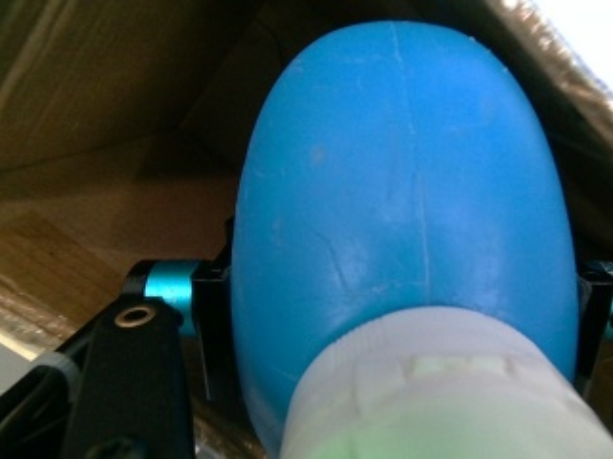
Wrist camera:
The camera's distance to the surface at (562, 119) comes out to 7.3 centimetres.
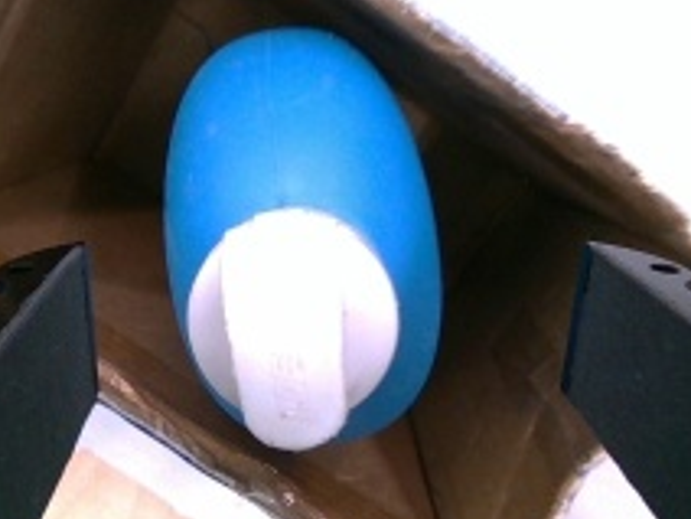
The camera's distance to the surface at (373, 148) comes out to 13.4 centimetres.
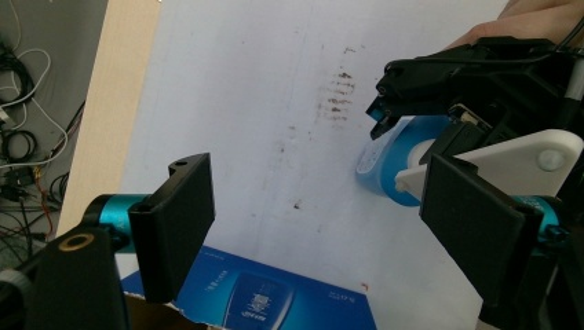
The camera's distance to the bottle at (389, 168) comes out to 22.7 centimetres.
